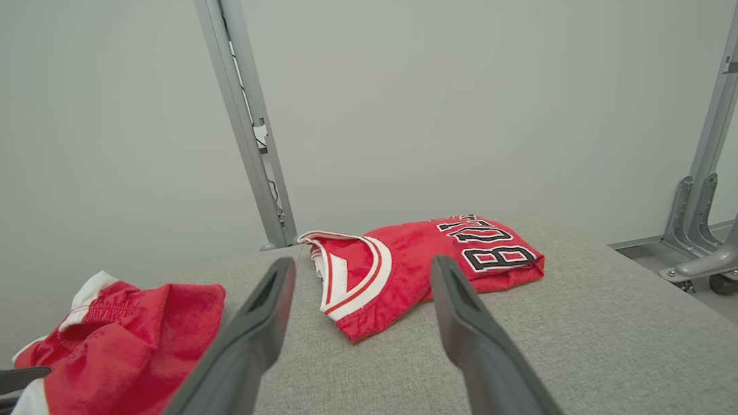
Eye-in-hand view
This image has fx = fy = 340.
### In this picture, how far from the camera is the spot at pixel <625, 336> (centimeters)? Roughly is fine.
That's 24 centimeters.

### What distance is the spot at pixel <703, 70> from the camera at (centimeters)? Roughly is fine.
Roughly 72 centimeters.

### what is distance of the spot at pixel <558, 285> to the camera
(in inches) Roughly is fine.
Roughly 12 inches from the viewpoint.

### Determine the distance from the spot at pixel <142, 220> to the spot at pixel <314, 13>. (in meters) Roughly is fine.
It's about 0.53 meters.

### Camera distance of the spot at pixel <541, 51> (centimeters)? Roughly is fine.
I'd say 66 centimeters.

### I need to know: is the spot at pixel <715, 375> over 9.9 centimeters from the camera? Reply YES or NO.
YES.

